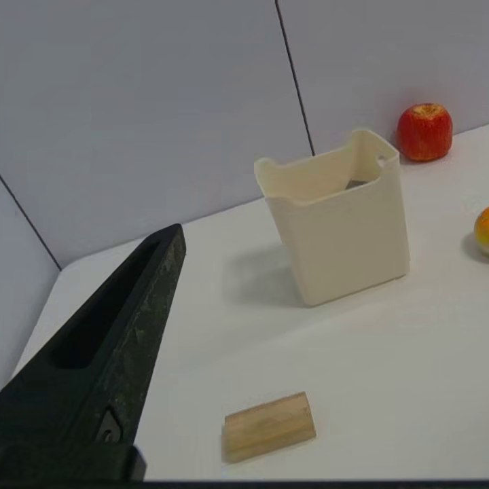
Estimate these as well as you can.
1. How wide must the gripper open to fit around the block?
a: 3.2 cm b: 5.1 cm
a
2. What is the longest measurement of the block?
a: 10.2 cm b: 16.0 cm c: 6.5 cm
c
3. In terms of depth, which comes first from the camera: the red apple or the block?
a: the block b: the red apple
a
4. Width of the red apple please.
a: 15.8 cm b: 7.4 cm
b
